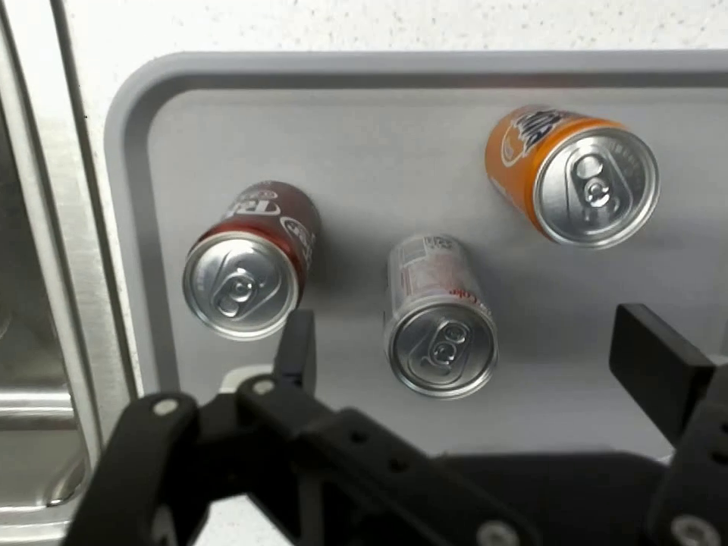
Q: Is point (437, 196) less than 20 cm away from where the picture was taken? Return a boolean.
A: False
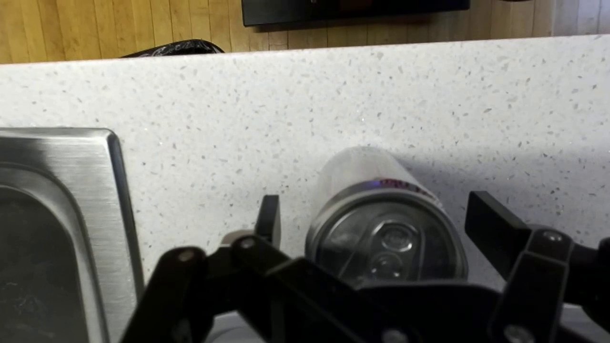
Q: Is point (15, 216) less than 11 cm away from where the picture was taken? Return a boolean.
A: False
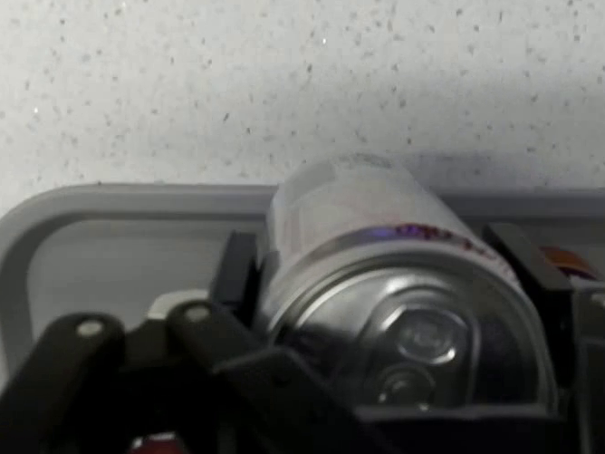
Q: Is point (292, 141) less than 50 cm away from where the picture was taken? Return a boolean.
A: True
